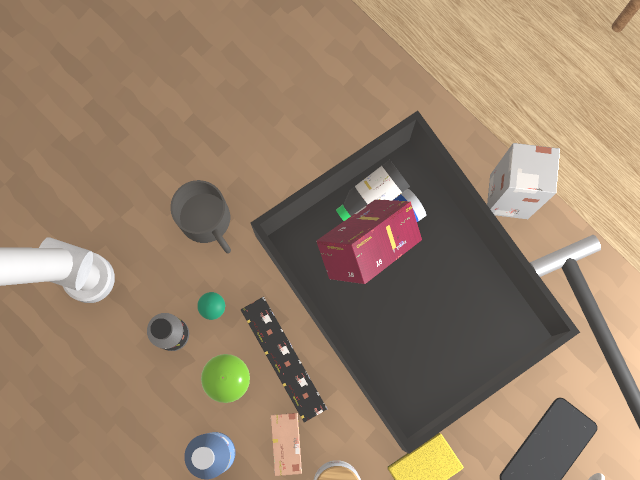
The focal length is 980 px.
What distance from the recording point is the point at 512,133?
7.626ft

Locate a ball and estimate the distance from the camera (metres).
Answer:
(211, 305), 1.487 metres

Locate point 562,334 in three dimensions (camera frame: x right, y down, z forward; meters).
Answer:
(0.353, 0.138, 1.427)

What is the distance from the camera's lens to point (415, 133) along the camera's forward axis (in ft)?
4.953

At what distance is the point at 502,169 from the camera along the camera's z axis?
1441 millimetres

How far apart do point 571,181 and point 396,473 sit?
3.567ft

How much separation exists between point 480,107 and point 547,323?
3.124 feet

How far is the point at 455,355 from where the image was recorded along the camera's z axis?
1513 mm

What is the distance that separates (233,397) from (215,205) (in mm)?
306

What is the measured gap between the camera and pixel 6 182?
61.56 inches

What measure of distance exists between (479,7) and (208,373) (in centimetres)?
131.9

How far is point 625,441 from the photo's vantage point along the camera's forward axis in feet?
4.900

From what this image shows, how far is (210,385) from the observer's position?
4.751 ft

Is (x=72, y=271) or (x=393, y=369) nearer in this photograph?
(x=72, y=271)

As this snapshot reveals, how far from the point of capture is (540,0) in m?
2.380

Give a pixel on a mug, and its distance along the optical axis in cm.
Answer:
[201, 212], 155.1 cm

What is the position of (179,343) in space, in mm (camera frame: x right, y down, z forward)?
(-210, 155, 1465)

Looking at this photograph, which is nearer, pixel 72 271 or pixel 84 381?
pixel 72 271
